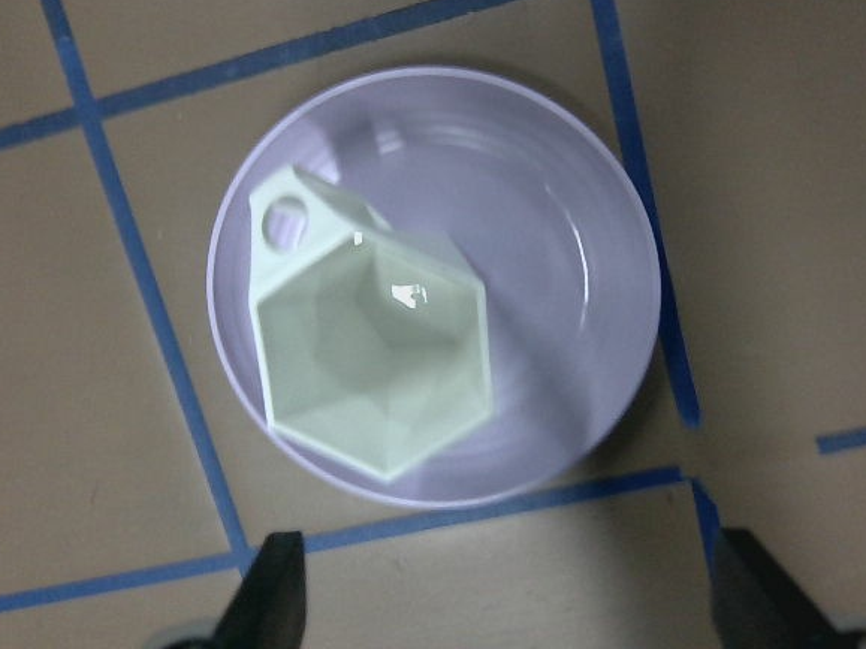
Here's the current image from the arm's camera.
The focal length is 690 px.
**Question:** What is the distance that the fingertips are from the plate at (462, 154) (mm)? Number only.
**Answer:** 190

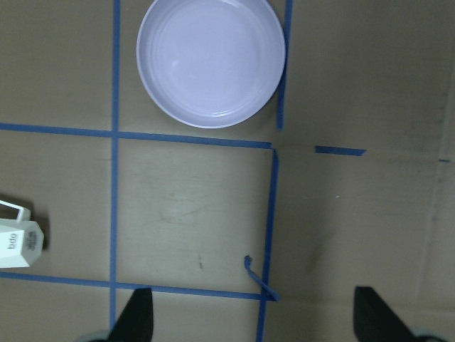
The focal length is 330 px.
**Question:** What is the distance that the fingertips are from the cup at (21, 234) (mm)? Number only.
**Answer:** 428

